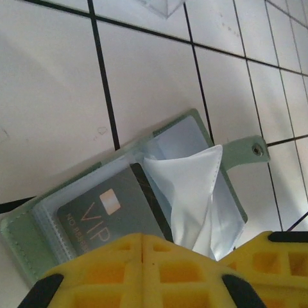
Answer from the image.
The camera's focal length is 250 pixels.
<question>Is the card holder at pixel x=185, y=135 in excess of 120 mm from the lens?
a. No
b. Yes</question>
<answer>b.</answer>
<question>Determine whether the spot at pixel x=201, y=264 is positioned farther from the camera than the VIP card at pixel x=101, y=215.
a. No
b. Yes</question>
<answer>a.</answer>
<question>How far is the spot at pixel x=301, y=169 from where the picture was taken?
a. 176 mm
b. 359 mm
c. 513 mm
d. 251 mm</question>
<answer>b.</answer>
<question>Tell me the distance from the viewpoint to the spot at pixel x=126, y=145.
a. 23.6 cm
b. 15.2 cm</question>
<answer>b.</answer>
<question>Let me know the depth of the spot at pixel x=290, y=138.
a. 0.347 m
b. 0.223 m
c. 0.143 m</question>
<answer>a.</answer>
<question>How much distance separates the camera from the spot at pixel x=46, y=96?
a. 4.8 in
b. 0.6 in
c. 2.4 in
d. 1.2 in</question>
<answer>a.</answer>
